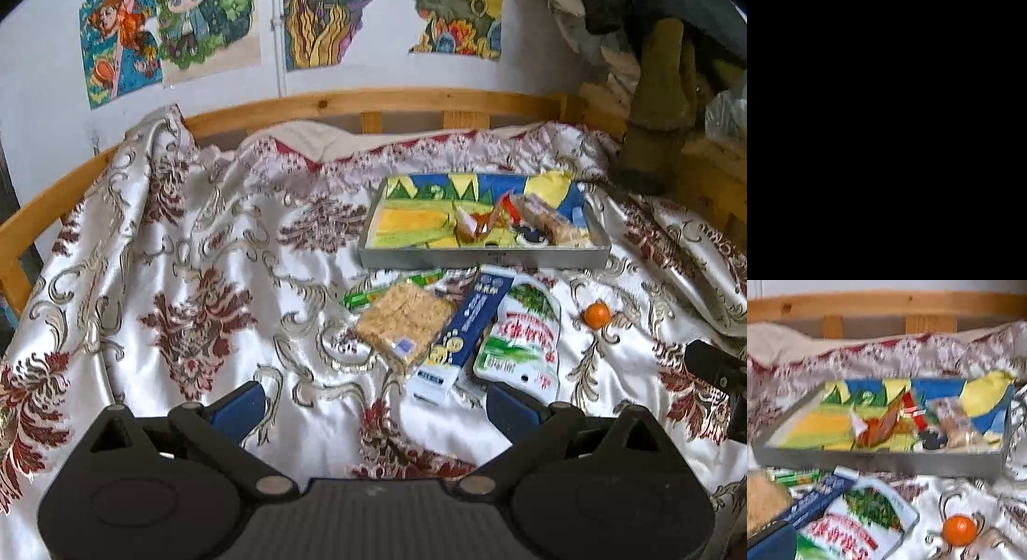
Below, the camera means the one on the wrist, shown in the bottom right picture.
**Can I get the width of the orange ball @ (960, 529) (centimetres)?**
3.6 cm.

